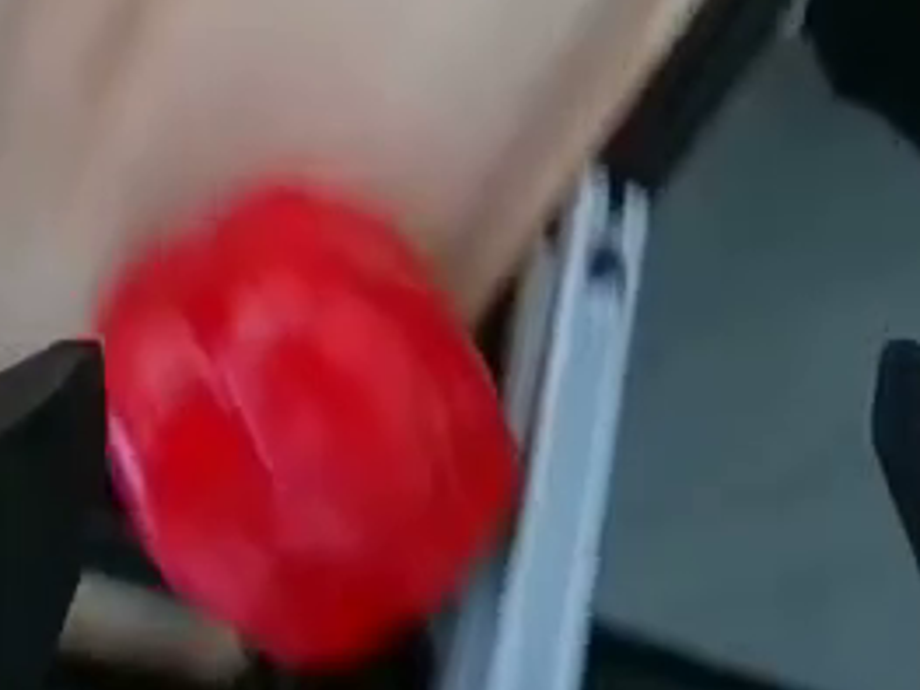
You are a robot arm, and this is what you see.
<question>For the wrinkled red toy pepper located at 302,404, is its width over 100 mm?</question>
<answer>No</answer>
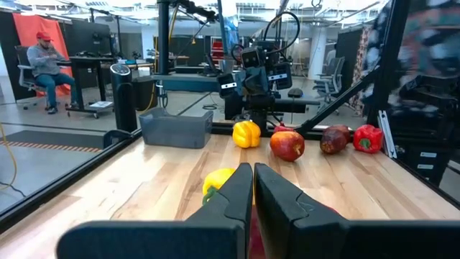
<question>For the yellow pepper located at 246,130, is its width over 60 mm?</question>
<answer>Yes</answer>
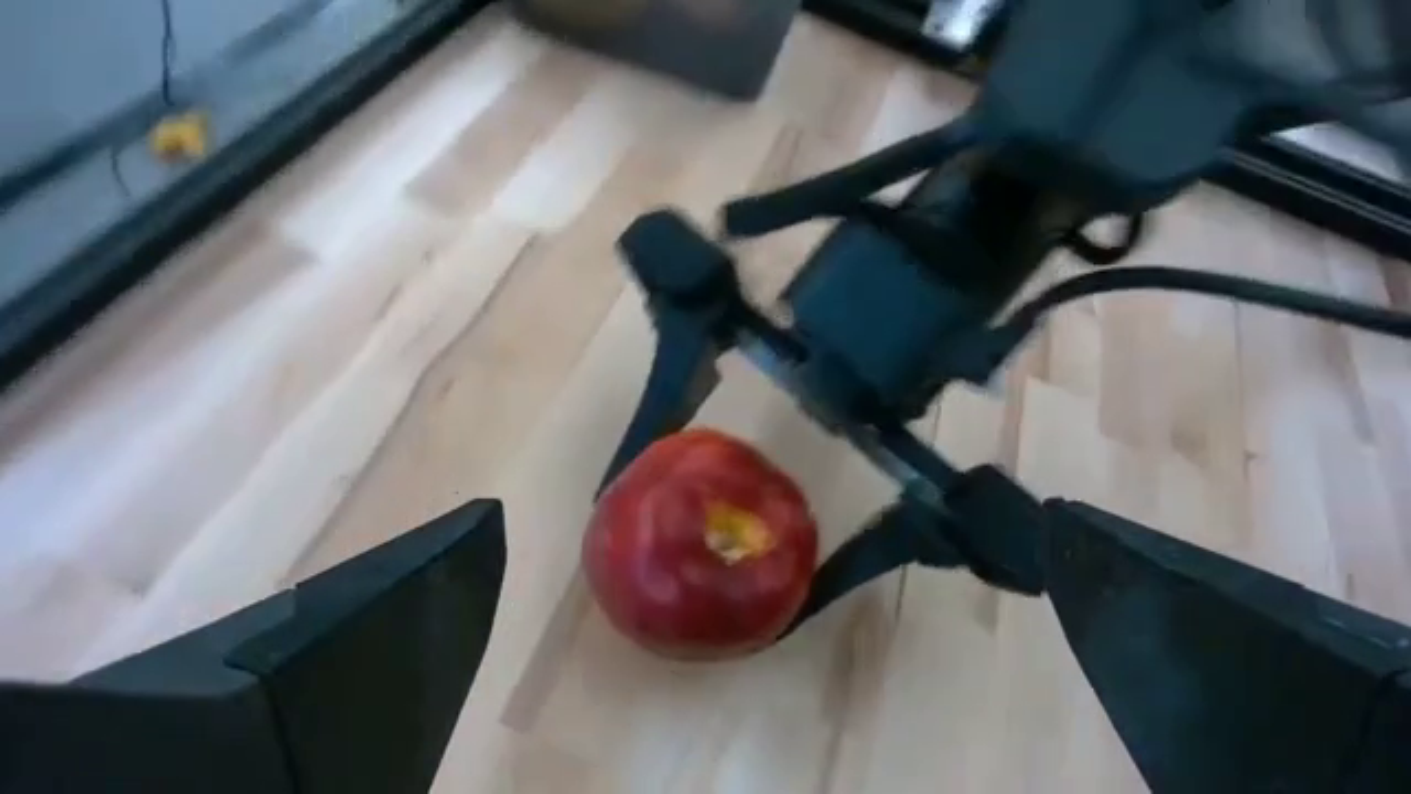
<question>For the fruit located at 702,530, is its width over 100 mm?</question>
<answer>No</answer>
